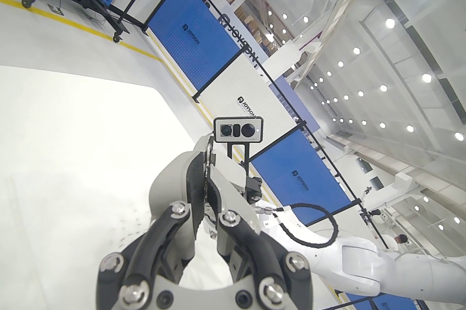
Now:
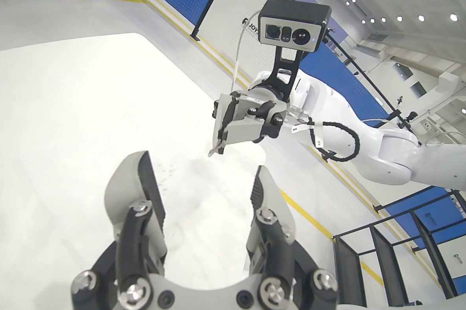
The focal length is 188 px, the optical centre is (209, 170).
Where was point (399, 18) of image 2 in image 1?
[364, 122]
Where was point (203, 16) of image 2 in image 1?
[207, 85]
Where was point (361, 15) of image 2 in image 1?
[332, 114]
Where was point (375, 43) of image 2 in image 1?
[342, 139]
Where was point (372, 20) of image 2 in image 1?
[341, 120]
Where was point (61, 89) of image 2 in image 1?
[77, 120]
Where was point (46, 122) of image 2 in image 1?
[53, 147]
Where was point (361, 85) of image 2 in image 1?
[328, 169]
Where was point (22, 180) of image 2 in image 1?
[11, 200]
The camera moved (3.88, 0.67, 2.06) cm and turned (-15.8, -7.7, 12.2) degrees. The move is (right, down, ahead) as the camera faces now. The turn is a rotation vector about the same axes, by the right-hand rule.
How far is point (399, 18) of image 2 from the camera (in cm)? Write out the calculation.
Same point in image 1: (364, 122)
Lens distortion: too large to triangulate
Depth ≈ 377.6 cm
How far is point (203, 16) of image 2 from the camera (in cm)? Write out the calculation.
Same point in image 1: (207, 85)
Lens distortion: too large to triangulate
Depth ≈ 265.8 cm
